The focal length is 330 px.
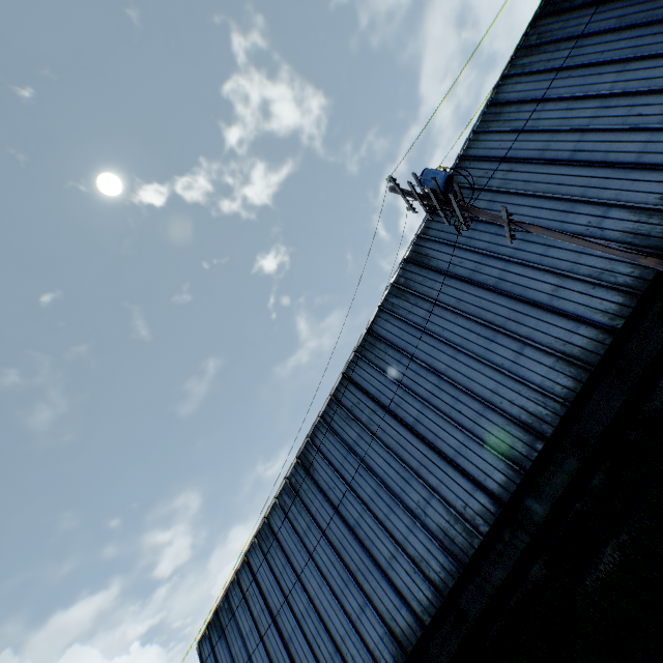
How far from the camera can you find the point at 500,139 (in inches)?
626

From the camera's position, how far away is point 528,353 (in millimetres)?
12797

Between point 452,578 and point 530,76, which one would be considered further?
point 530,76

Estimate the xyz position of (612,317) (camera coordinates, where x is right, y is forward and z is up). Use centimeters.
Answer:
(964, 1136, 48)

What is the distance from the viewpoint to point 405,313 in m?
17.0

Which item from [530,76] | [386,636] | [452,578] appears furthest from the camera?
[530,76]

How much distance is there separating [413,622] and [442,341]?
11.4 metres

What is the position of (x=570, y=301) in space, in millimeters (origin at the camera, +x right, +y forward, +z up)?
(8863, 12305, 1096)

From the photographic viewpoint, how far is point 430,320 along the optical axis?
630 inches

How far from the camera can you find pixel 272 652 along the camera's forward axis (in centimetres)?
1731

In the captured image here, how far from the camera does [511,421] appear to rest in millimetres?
12633

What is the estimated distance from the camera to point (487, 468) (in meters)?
12.8

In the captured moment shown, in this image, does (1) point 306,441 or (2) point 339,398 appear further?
(1) point 306,441

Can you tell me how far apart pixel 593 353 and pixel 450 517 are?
8.12m

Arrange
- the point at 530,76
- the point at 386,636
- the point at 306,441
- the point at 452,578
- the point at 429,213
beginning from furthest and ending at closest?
the point at 306,441 → the point at 530,76 → the point at 386,636 → the point at 452,578 → the point at 429,213

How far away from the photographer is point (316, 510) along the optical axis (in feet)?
58.1

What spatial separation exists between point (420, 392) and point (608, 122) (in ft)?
43.0

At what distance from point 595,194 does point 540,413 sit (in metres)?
8.61

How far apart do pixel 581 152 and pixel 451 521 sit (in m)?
15.7

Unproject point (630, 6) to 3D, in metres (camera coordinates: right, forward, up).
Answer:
(12.14, 13.47, 13.20)

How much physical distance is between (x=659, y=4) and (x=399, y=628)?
2658cm

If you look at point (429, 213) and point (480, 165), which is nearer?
point (429, 213)

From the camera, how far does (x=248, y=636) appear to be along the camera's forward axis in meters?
18.7
